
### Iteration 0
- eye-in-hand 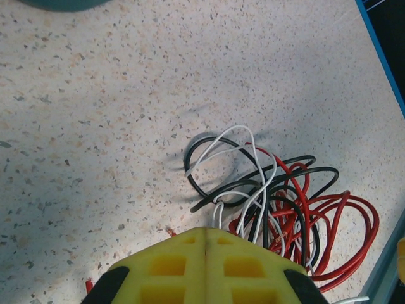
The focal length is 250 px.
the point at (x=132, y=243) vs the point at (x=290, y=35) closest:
the point at (x=132, y=243)
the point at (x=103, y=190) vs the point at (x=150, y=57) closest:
the point at (x=103, y=190)

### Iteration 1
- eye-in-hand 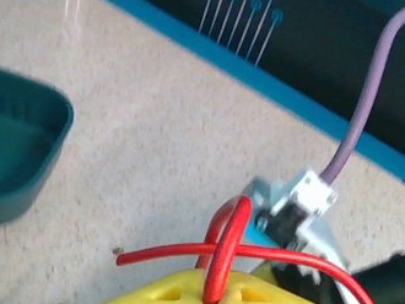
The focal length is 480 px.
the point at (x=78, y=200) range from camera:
509 mm
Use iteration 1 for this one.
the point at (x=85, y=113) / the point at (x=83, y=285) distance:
223 mm
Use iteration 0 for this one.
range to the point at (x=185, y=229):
168 mm
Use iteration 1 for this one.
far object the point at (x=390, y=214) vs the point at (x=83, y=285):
the point at (x=390, y=214)
